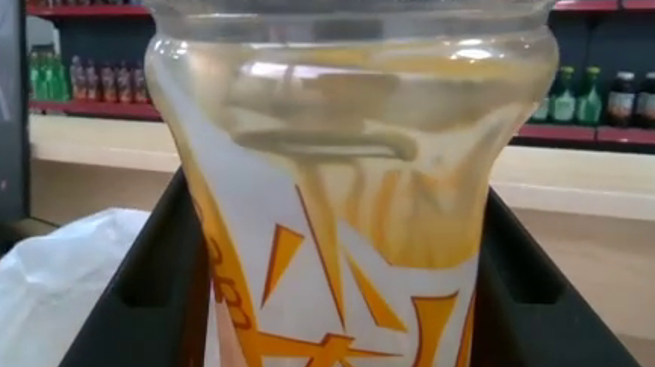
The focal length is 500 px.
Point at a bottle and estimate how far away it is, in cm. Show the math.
Position in the image: (623, 86)
Edges: (622, 71), (622, 127)
Apparent size = 127 - 71 = 56 px
True size ≈ 18.1 cm
Depth = focal length · true size / apparent size = 500 · 18.1 / 56 = 161.6 cm
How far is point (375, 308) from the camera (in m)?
0.083
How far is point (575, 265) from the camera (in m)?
0.480
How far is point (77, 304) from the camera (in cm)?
36.2
